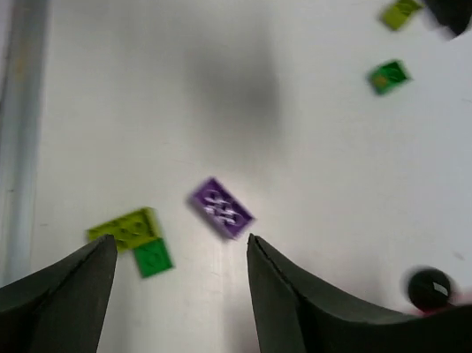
Q1. Which way do you tap the dark green lego at pixel column 391, row 74, right or left in this view, to close the gap between it and the purple lego at pixel column 211, row 198?
A1. Left

Q2. Suppose the lime-green lego at pixel column 135, row 229 gets packed so it sits right over the dark green lego at pixel column 391, row 74. In the photo, does the lime-green lego at pixel column 135, row 229 move right or left?
A2. Right

Q3. If a tool must reach the lime-green lego at pixel column 135, row 229 from the side not facing the purple lego at pixel column 211, row 198, is that left or right, from the camera's view?
A3. Left

